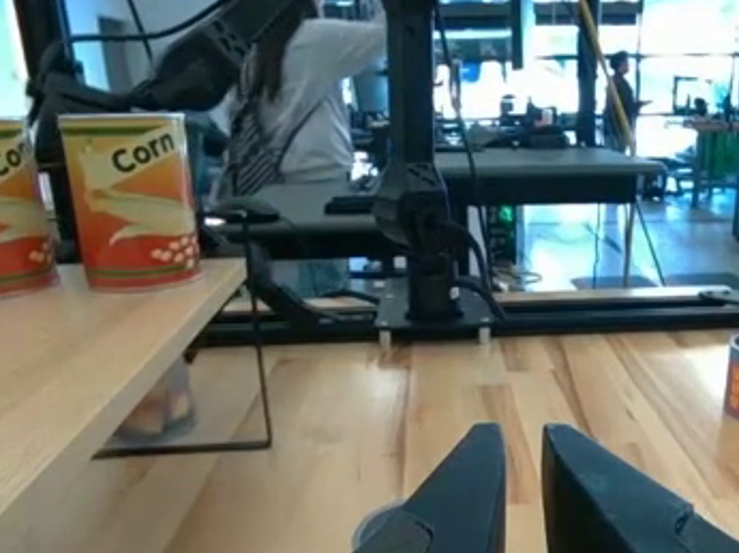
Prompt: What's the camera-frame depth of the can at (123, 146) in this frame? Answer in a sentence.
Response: The distance from the camera to the can at (123, 146) comes out to 38.1 cm.

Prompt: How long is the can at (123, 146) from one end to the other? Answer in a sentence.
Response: Tip to tip, the can at (123, 146) measures about 9.6 cm.

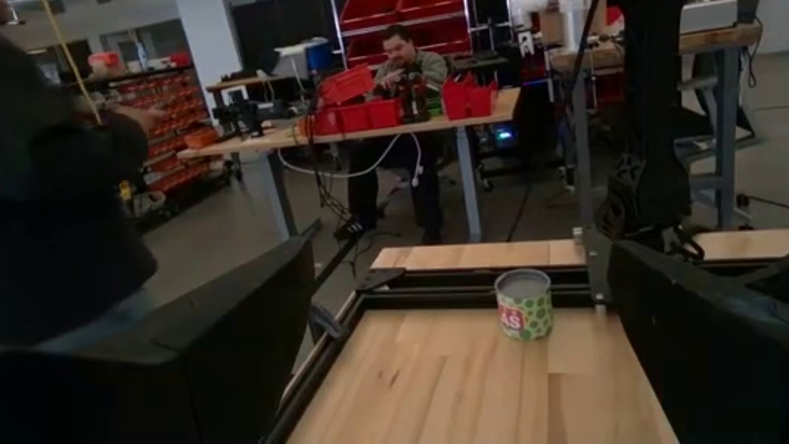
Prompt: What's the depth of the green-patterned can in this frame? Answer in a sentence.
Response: The distance from the camera to the green-patterned can comes out to 56.7 cm.

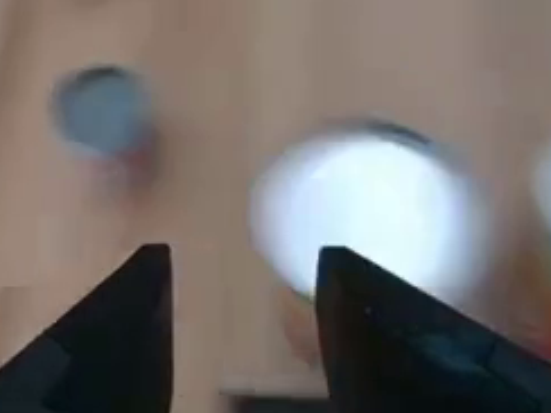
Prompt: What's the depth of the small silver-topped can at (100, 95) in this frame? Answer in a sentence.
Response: The distance from the camera to the small silver-topped can at (100, 95) comes out to 51.1 cm.

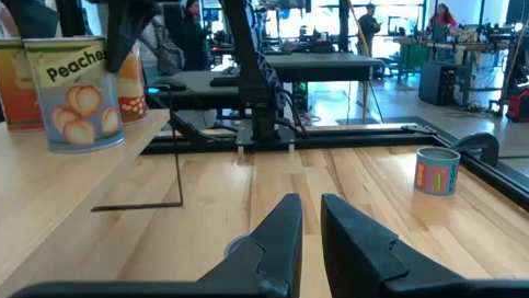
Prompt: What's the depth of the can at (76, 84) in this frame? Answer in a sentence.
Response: The distance from the camera to the can at (76, 84) comes out to 30.1 cm.

